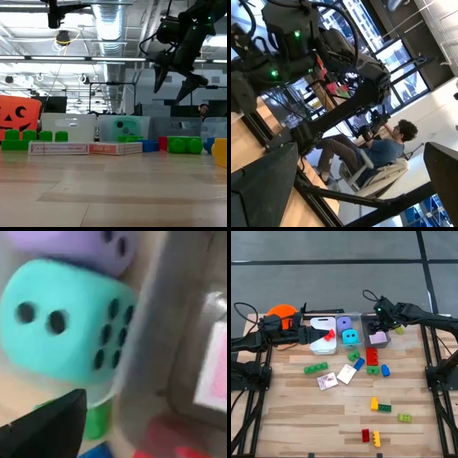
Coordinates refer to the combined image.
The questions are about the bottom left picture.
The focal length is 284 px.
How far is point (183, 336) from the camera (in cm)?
25.0
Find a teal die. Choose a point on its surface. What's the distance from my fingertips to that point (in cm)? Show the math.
Where the fingertips would meet: pixel (183, 402), depth ~ 10.9 cm
Teal die: pixel (59, 318), depth ~ 19.2 cm
Forward = object depth - fingertip depth = 19.2 - 10.9 = 8.3 cm
Right of the fingertips ~ -7.6 cm
Down from the fingertips ~ -4.3 cm
Straight-line distance = sqrt(forward**2 + right**2 + down**2) = sqrt(8.3**2 + (-7.6)**2 + (-4.3)**2) = 12.0 cm
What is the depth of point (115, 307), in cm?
20.1
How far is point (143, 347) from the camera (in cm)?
20.7
